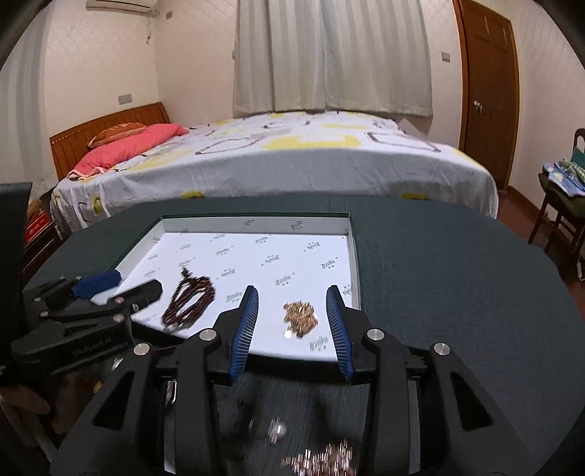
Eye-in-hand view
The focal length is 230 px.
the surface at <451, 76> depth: 120.4cm.
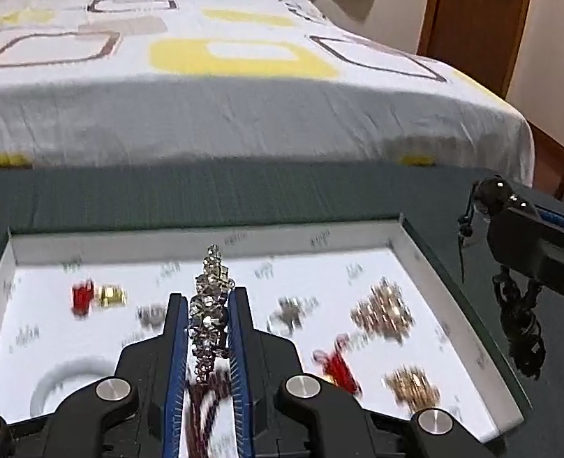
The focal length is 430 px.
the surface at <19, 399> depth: 20.7cm.
